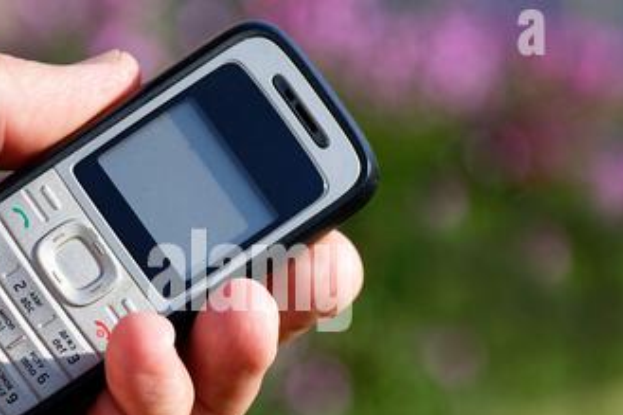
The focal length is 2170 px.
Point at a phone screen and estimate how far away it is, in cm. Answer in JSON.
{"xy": [201, 175], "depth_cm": 41.6}
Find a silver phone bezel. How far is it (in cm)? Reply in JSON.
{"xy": [264, 74], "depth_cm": 41.6}
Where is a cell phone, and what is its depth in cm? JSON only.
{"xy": [108, 228], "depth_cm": 41.4}
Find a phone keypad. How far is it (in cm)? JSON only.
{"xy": [8, 307], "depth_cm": 40.9}
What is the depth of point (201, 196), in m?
0.414
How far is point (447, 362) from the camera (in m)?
0.596
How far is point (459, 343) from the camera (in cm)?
59.7
